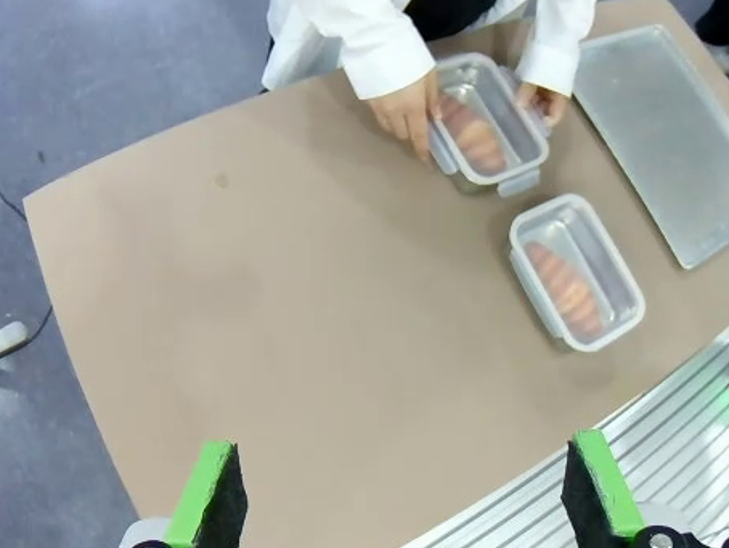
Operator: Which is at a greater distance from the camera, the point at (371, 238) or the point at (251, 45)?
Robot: The point at (251, 45)
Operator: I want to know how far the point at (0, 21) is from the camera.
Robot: About 172.2 cm
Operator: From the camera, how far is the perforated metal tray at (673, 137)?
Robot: About 86.1 cm
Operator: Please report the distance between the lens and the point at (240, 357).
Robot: About 65.9 cm
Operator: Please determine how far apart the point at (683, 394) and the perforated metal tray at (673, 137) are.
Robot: About 43.7 cm
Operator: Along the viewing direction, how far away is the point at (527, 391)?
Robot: About 69.5 cm
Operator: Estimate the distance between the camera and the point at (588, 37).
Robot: About 90.2 cm
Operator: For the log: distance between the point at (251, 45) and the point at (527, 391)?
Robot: About 155.5 cm
